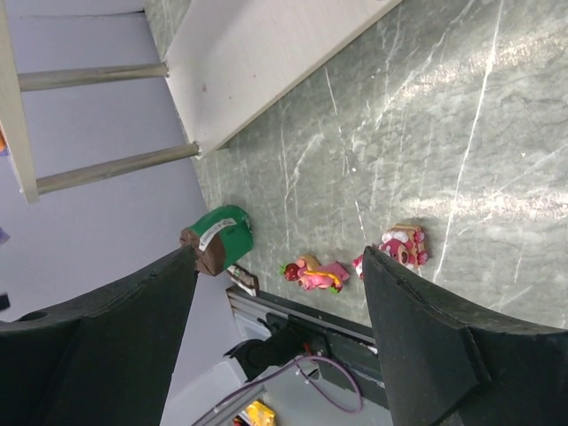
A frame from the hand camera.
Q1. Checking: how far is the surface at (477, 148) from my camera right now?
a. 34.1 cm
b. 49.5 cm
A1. a

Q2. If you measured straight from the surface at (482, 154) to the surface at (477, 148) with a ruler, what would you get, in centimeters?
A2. 0.7 cm.

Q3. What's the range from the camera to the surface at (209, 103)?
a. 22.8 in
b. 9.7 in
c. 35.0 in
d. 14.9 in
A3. a

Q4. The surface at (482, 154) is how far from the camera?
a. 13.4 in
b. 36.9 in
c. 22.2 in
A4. a

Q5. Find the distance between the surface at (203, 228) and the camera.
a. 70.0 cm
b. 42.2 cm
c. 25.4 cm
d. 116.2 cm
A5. a

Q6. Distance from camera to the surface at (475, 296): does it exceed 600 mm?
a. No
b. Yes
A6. a

